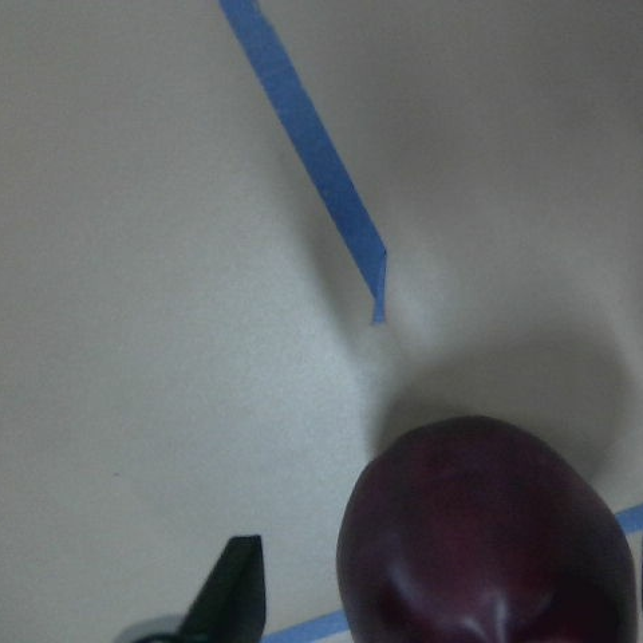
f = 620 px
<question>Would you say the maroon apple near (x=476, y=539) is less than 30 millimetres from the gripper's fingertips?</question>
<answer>Yep.</answer>
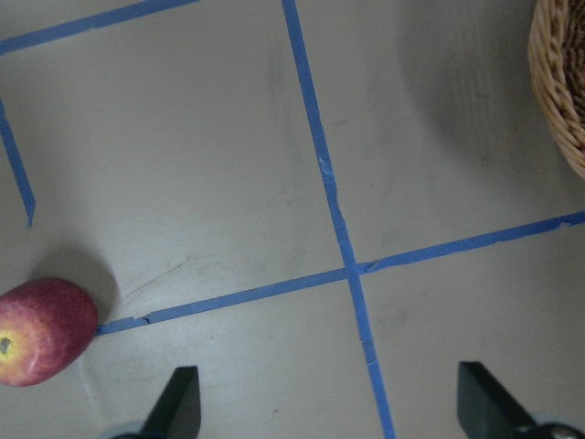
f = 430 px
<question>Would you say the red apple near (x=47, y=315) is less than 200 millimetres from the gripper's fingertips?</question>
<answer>Nope.</answer>
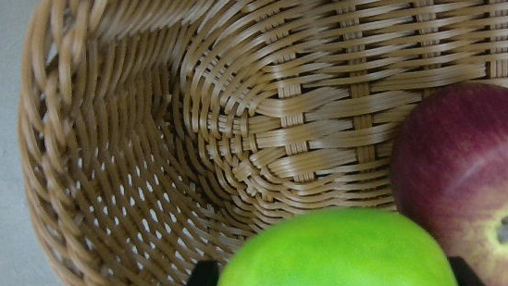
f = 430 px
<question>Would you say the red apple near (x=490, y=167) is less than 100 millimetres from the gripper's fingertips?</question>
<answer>Yep.</answer>
